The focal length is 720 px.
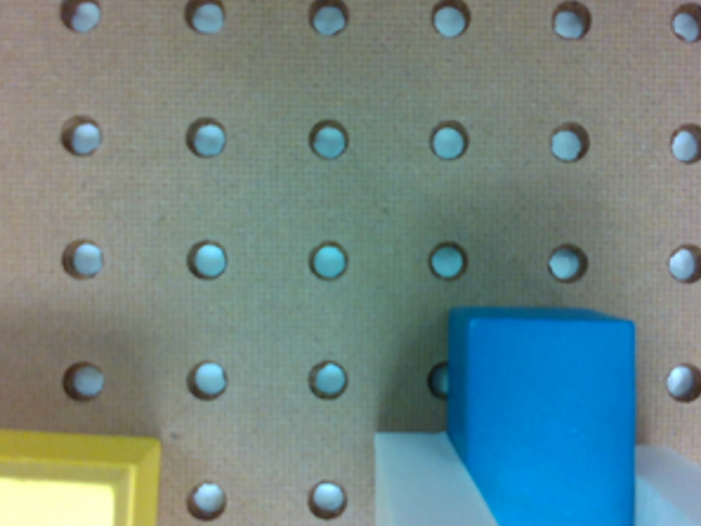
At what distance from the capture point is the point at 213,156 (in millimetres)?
149

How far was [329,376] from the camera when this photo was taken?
0.496 feet

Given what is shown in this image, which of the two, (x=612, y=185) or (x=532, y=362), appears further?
(x=612, y=185)

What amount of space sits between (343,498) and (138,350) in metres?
0.052

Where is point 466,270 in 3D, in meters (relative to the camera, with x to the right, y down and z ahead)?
(0.024, 0.001, 0.150)

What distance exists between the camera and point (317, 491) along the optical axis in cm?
15.1

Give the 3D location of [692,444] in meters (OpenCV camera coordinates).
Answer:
(0.071, 0.038, 0.152)

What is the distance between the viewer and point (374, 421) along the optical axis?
150mm

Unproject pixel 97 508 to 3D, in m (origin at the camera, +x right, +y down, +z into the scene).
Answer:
(-0.041, 0.040, 0.120)

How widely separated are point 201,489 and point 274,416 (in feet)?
0.071

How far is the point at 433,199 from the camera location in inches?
5.88

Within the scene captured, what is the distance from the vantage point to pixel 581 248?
15.0 centimetres

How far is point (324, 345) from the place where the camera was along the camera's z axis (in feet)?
0.490

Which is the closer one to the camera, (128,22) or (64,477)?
(64,477)

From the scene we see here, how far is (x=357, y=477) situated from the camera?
0.150 meters

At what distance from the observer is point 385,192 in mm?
149

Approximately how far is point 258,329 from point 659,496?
8.0 cm

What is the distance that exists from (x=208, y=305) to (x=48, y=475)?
43 millimetres

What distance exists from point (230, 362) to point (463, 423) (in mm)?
50

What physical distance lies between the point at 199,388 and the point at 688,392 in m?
0.102
